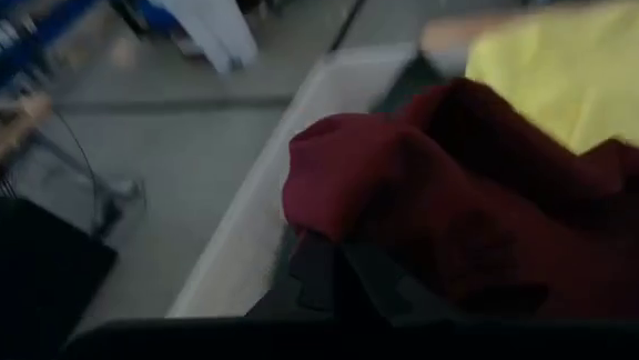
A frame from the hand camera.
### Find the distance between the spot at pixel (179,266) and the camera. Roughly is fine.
The picture puts the spot at pixel (179,266) at a depth of 162 cm.

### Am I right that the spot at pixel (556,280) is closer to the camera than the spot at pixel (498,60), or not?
Yep.

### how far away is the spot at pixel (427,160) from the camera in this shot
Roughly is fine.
The depth at the spot at pixel (427,160) is 14 cm.

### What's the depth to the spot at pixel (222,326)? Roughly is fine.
From the lens, the spot at pixel (222,326) is about 3 cm away.

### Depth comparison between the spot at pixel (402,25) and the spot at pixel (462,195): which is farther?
In this photo, of the spot at pixel (402,25) and the spot at pixel (462,195), the more distant one is the spot at pixel (402,25).

